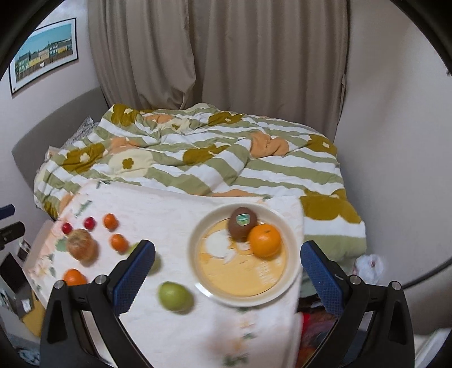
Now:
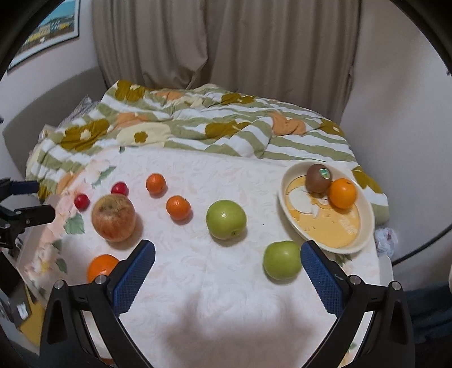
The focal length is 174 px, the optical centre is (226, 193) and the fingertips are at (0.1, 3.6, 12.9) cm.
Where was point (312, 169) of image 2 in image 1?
[234, 213]
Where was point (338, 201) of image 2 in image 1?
[256, 249]
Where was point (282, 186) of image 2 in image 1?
[195, 231]
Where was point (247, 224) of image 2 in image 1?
[162, 261]
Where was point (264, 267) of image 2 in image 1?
[160, 299]
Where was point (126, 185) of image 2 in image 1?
[94, 219]
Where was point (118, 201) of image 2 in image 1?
[81, 235]
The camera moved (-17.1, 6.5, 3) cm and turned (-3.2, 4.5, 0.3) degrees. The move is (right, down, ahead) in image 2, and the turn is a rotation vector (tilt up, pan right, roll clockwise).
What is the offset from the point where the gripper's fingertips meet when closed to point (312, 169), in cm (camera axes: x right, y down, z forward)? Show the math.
In image 1: (234, 213)
Lens distortion: too large to triangulate
Depth by eye ≈ 29.1 cm
Right of the camera ≈ 15.7 cm
Down from the camera ≈ -4.4 cm
Offset = (right, down, depth) - fingertips = (15.7, -4.4, 29.1) - (0.1, 3.6, 12.9) = (15.6, -8.0, 16.2) cm
Between the fingers? no
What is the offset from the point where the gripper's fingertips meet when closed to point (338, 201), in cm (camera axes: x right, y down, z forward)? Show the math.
In image 1: (256, 249)
Lens distortion: too large to triangulate
Depth by eye ≈ 25.7 cm
Right of the camera ≈ 19.5 cm
Down from the camera ≈ 1.5 cm
Offset = (right, down, depth) - fingertips = (19.5, 1.5, 25.7) - (0.1, 3.6, 12.9) = (19.4, -2.1, 12.8) cm
Between the fingers? no
